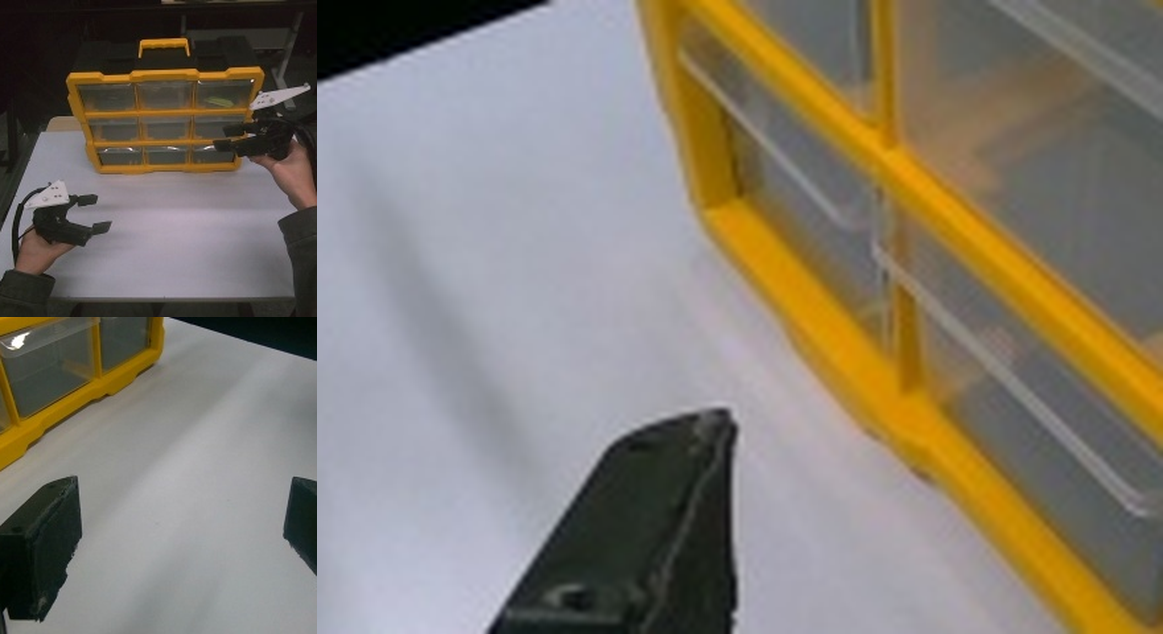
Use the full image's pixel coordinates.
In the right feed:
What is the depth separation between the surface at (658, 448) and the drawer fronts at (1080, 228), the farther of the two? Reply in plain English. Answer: The drawer fronts at (1080, 228) sits 153mm further back.
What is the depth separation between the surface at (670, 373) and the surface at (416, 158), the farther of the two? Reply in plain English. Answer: The surface at (416, 158) sits 115mm further back.
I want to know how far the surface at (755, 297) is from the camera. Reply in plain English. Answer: 452mm or so.
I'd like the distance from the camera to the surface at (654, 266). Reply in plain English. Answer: Around 473mm.
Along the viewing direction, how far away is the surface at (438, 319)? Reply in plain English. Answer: Looks like 467mm.
